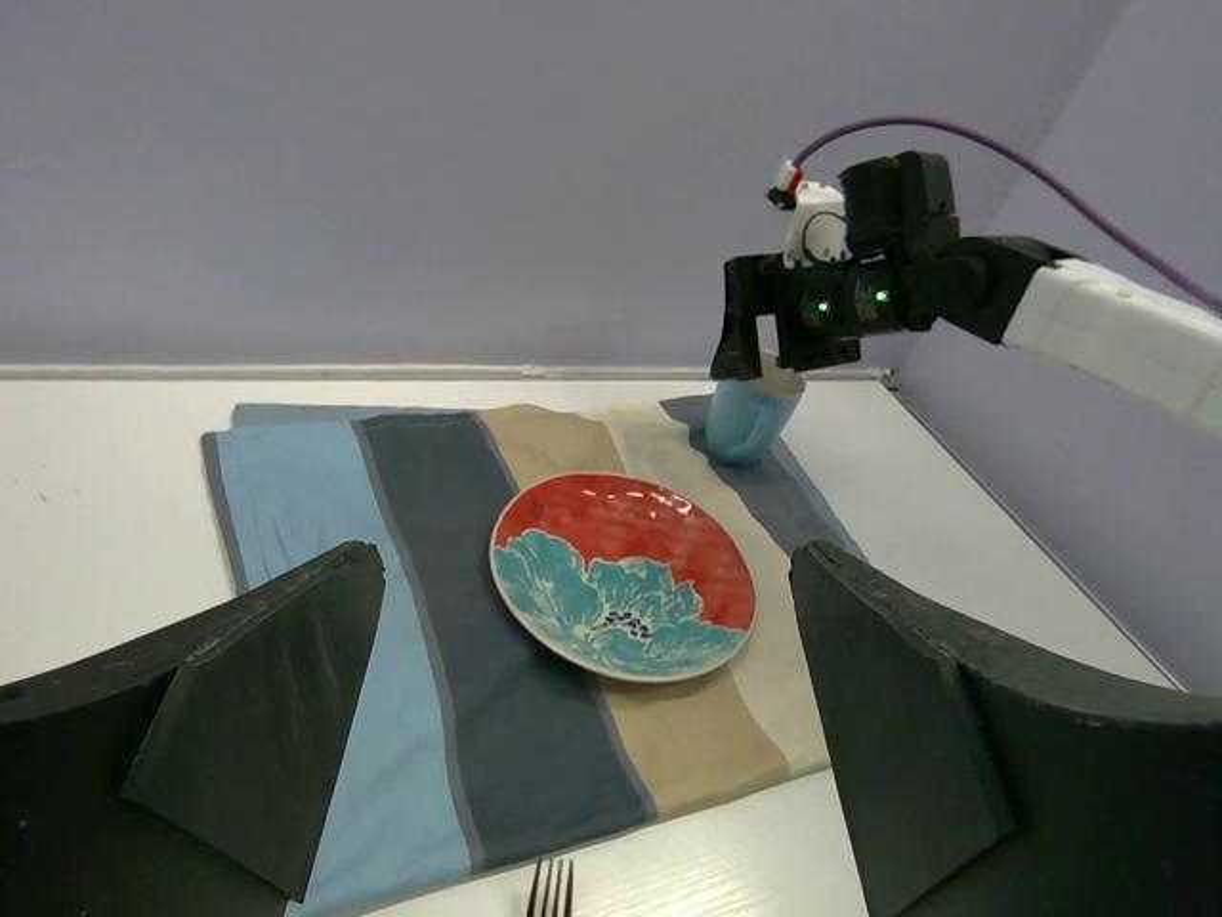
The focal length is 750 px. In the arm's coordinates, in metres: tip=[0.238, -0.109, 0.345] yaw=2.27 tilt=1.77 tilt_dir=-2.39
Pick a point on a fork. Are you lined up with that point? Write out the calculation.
Fork: at (541, 889)
Where the gripper would land, going straight down: below the image
Error right in the image ~ 0.054 m
Error up in the image ~ 0.069 m
Image right, in the arm's axes = (cos(yaw), sin(yaw)) = (cos(2.27), sin(2.27)) = (-0.644, 0.765)
Image up, in the arm's axes = (-sin(yaw), cos(yaw)) = (-0.765, -0.644)
Move = error right * image right + error up * image up = 0.054 * (-0.644, 0.765) + 0.069 * (-0.765, -0.644) = (-0.088, -0.003) m
Target = tip + move = (0.238, -0.109) + (-0.088, -0.003) = (0.150, -0.112) m
Length of the move = sqrt((-0.088)**2 + (-0.003)**2) = 0.088 m
Lined up (within 0.02 m)? 0.088 >= 0.02, so no
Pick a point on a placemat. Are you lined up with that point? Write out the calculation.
Placemat: at (493, 755)
Where the gripper would land, going straight down: below the image
Error right in the image ~ 0.018 m
Error up in the image ~ 0.142 m
Image right, in the arm's axes = (cos(yaw), sin(yaw)) = (cos(2.27), sin(2.27)) = (-0.644, 0.765)
Image up, in the arm's axes = (-sin(yaw), cos(yaw)) = (-0.765, -0.644)
Move = error right * image right + error up * image up = 0.018 * (-0.644, 0.765) + 0.142 * (-0.765, -0.644) = (-0.120, -0.078) m
Target = tip + move = (0.238, -0.109) + (-0.120, -0.078) = (0.118, -0.187) m
Length of the move = sqrt((-0.120)**2 + (-0.078)**2) = 0.143 m
Lined up (within 0.02 m)? 0.143 >= 0.02, so no
